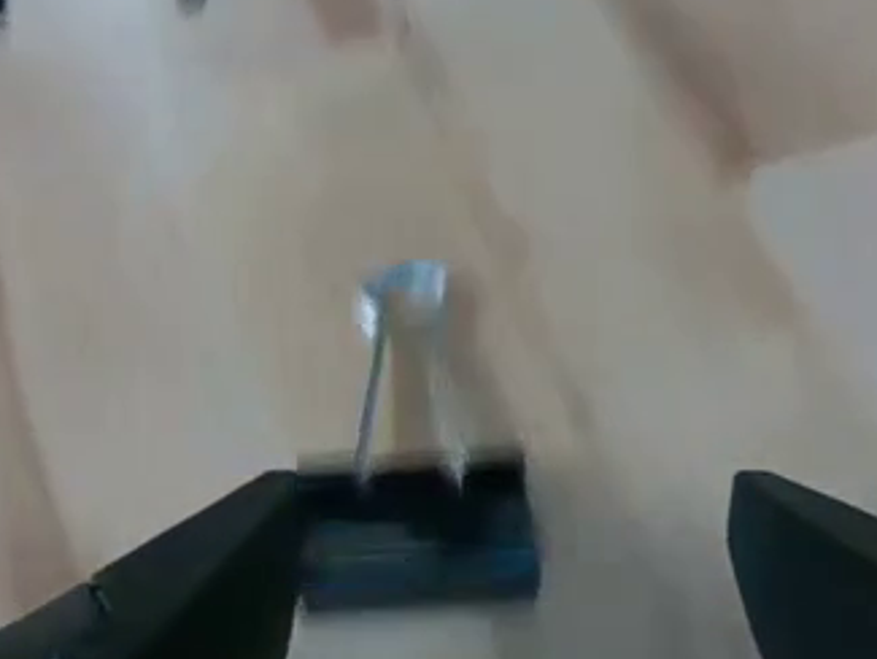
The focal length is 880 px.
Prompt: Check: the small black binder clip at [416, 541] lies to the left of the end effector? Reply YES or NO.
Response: YES.

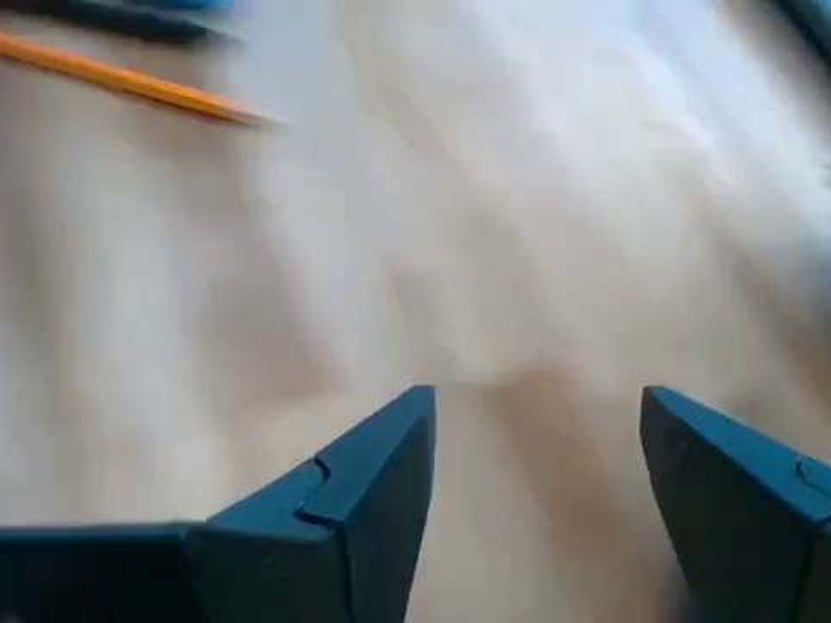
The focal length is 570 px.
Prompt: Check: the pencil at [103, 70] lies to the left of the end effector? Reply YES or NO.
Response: YES.

